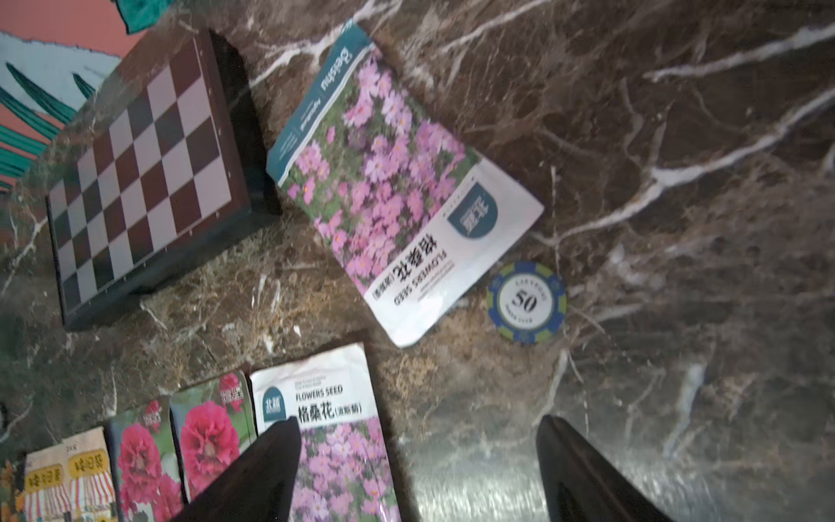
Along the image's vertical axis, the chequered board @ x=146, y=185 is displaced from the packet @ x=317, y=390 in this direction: up.
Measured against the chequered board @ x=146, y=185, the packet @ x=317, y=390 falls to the right in the image.
